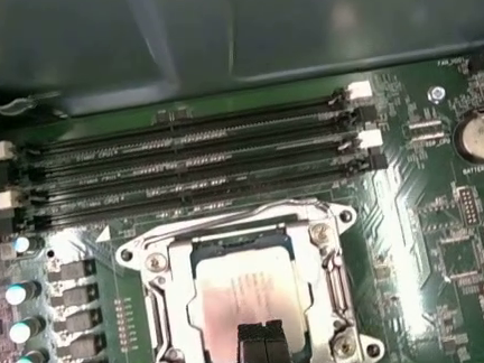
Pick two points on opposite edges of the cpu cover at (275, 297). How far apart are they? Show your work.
True size: about 8.3 cm
Edges: (149, 323), (349, 282)
Size in pixels = sqrt((349 - 149)^2 + (323 - 282)^2) = 204 px
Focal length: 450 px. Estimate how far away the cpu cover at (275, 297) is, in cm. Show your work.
Distance from the camera = focal length * true size / size in pixels = 450 * 8.3 / 204 = 18.3 cm
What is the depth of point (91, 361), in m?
0.18
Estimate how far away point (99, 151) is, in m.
0.19
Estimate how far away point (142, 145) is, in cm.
19.2
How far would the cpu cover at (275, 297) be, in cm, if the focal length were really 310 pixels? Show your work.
Distance from the camera = focal length * true size / size in pixels = 310 * 8.3 / 204 = 12.6 cm
